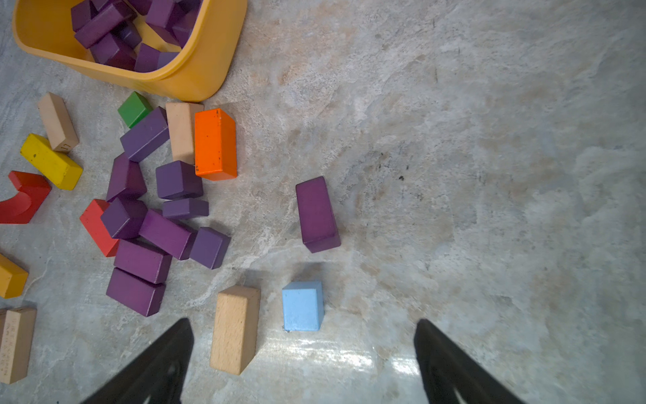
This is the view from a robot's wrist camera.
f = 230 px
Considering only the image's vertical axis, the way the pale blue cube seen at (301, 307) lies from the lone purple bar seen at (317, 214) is down.
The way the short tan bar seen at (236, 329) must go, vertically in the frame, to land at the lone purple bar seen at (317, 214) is up.
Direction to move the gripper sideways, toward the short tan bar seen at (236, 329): left.
